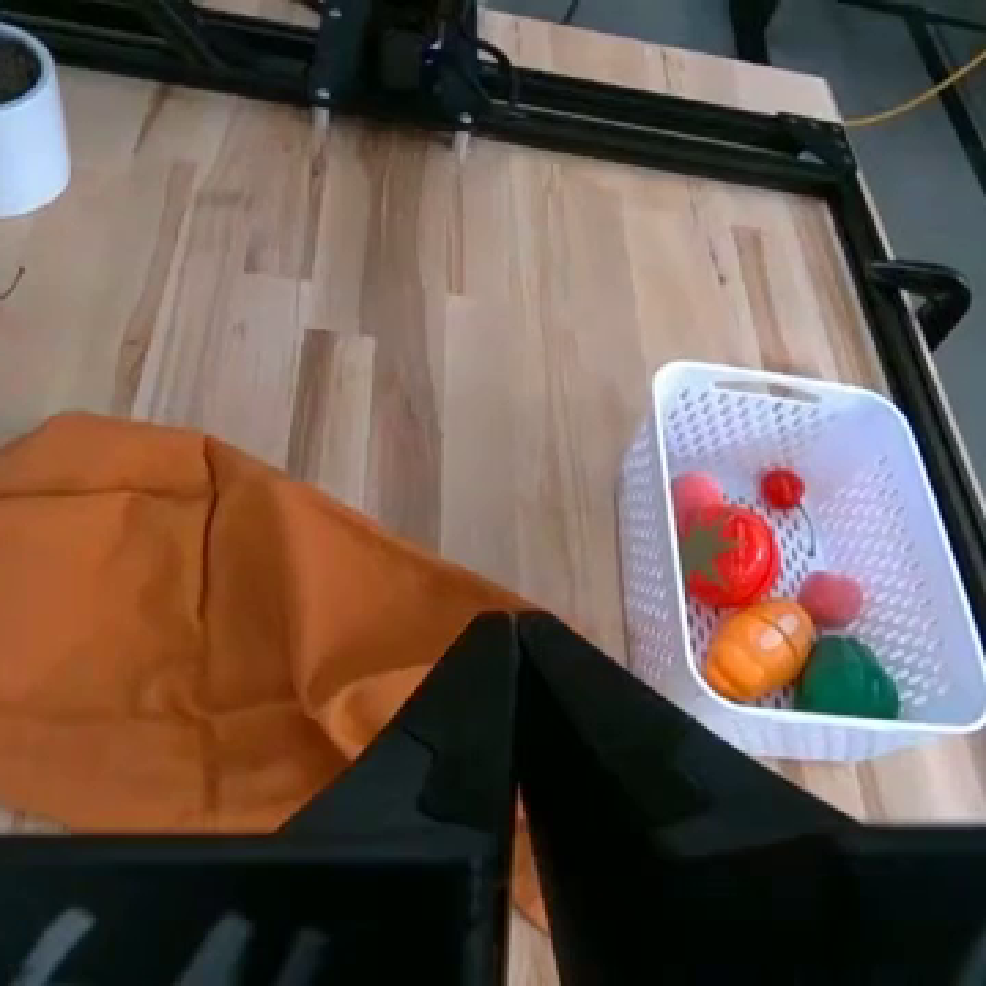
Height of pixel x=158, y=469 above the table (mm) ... 25
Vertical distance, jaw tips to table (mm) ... 316
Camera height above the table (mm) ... 414
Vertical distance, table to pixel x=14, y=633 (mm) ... 25
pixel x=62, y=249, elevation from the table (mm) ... 0
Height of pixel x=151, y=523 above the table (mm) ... 20
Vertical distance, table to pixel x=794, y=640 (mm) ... 38
